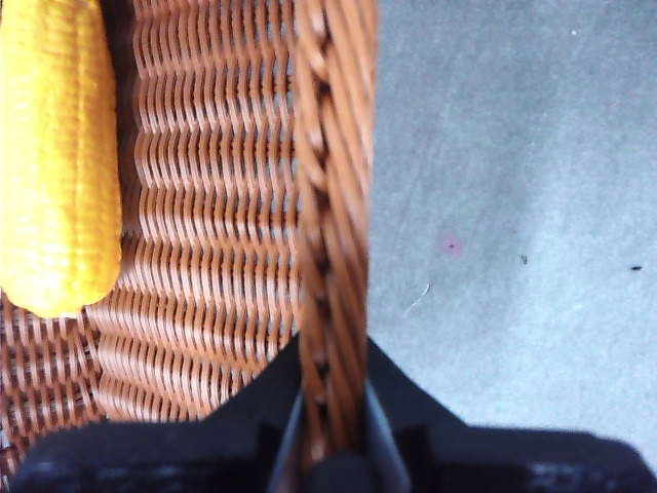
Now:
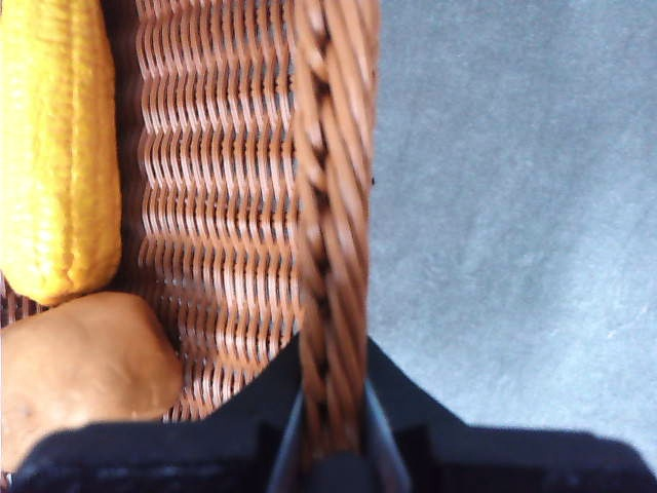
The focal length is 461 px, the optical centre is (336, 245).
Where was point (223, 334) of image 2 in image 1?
moved
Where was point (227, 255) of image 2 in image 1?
moved
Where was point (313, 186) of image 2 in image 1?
moved
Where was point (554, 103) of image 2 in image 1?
hidden
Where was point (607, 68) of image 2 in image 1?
hidden
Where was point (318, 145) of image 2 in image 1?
moved
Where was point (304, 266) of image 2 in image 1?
moved
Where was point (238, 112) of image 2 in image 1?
moved
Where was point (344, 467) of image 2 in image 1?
on the gripper
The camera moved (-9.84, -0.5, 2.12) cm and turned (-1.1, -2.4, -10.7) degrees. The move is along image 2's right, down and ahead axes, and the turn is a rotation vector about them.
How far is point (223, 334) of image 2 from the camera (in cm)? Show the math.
Same point in image 1: it moved, so can't triangulate
Depth by eye ≈ 18.0 cm
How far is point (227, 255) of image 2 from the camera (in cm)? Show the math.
Same point in image 1: it moved, so can't triangulate
Depth by eye ≈ 17.8 cm
